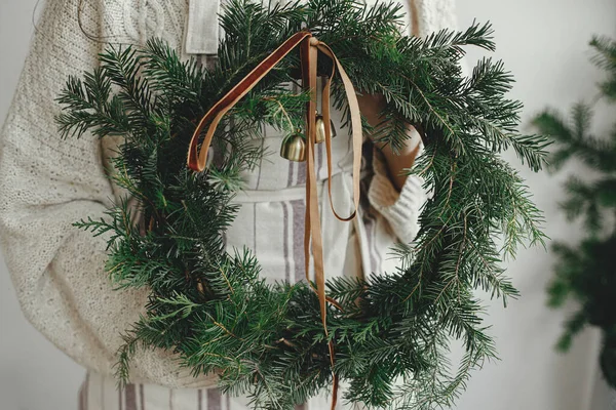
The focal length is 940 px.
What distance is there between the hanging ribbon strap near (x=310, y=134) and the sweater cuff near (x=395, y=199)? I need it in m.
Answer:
0.235
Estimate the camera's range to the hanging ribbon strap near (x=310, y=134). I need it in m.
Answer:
0.886
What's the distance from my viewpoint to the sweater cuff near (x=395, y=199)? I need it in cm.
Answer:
109.1
